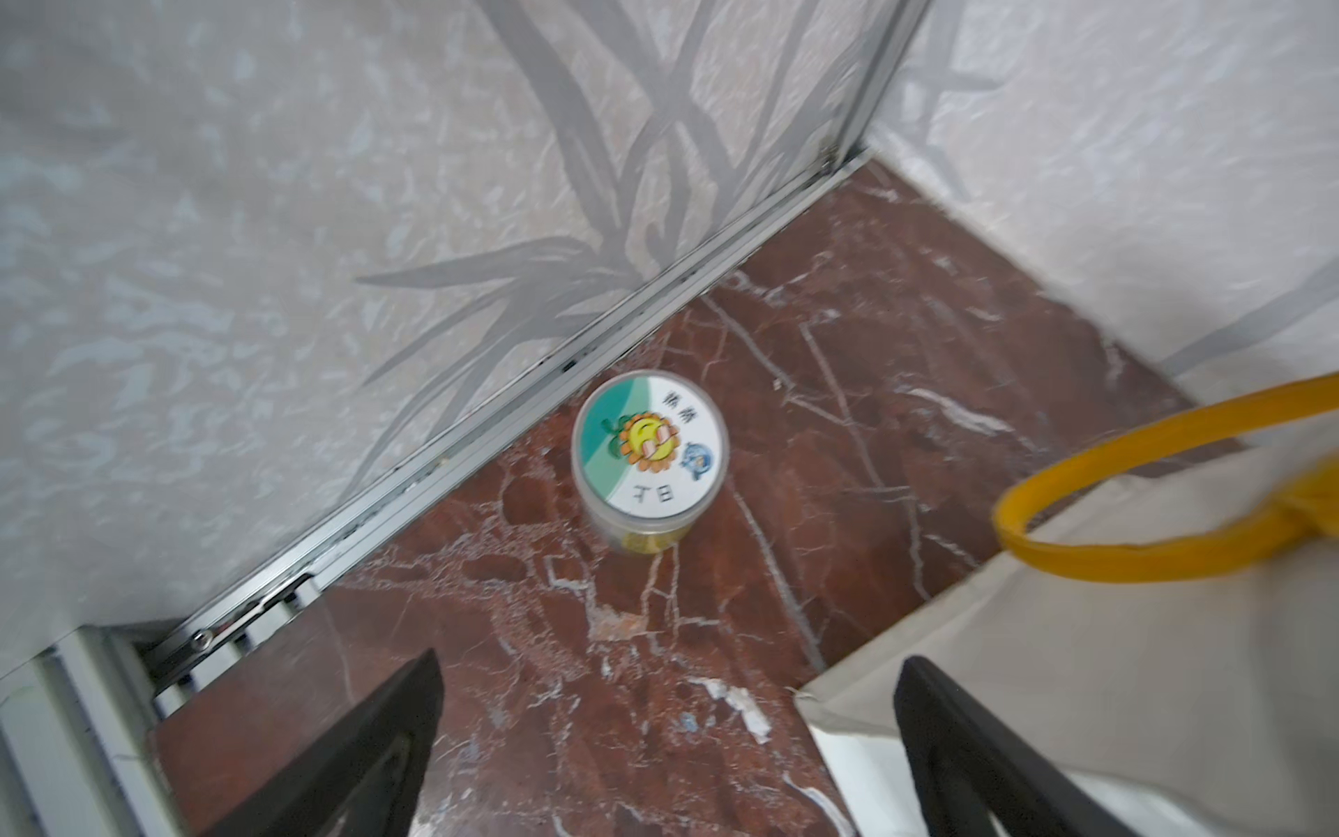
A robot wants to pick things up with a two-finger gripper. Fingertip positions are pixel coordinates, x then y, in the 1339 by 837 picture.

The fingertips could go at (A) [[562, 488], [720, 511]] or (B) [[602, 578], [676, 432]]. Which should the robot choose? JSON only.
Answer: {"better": "A", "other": "finger_hits_object"}

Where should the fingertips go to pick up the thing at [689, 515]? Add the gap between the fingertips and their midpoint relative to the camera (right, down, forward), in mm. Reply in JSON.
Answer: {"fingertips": [[566, 489], [724, 490]], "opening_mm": 90, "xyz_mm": [-11, 39, 266]}

